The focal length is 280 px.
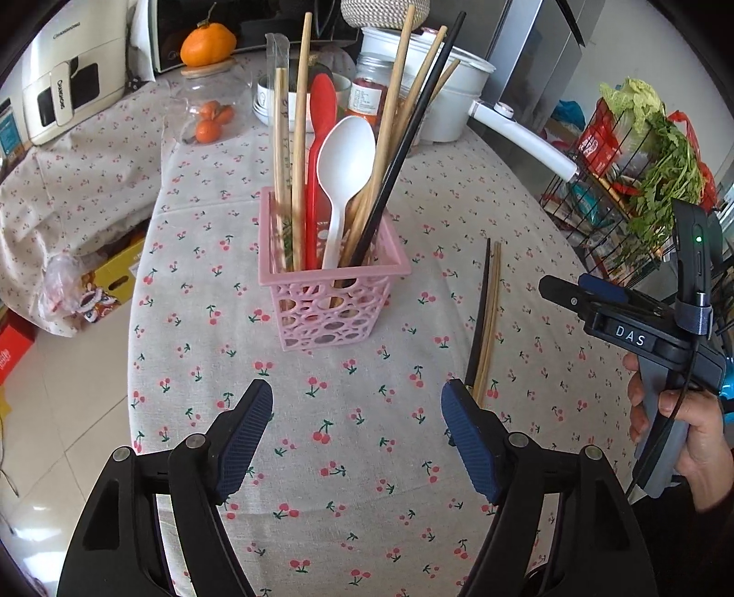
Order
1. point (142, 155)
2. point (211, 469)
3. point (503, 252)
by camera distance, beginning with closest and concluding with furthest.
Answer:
point (211, 469)
point (503, 252)
point (142, 155)

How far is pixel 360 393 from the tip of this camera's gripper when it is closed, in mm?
84

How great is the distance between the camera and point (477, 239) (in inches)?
12.74

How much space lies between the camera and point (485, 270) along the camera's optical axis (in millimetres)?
297

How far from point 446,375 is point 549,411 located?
0.126 metres

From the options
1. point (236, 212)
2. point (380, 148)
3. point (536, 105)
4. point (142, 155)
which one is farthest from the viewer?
point (536, 105)

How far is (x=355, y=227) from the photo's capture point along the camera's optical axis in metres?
0.175

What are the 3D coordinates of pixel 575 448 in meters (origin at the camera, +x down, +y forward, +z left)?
(0.143, 0.199, -0.224)

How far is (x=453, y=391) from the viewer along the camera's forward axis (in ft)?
0.336

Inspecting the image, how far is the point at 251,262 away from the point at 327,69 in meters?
0.350

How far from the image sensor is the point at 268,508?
0.153m

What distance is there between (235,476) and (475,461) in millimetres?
75

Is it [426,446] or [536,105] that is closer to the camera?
[426,446]

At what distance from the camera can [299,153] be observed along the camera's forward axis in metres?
0.147

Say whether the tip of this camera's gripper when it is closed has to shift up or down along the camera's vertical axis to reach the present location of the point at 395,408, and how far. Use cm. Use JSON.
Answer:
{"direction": "down", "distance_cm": 4.1}

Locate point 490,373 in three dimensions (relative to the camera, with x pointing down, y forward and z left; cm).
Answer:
(5.8, 23.4, -12.1)

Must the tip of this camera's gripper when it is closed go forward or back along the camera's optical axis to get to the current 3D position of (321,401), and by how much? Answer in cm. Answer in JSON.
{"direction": "forward", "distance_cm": 7.0}

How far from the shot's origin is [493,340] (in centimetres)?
25.2

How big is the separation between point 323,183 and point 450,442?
20.8 cm

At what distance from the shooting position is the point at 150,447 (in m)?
0.152

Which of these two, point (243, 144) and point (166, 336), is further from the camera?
point (243, 144)

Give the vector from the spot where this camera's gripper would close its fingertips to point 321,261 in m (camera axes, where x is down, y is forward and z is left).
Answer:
(-0.067, 0.056, 0.025)

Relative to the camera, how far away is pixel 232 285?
23.5cm

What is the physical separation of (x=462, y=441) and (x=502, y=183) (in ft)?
1.560

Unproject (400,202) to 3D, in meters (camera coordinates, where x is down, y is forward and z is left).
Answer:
(-0.133, 0.328, -0.051)

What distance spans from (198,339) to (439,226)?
28.6cm

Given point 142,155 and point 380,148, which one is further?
point 142,155
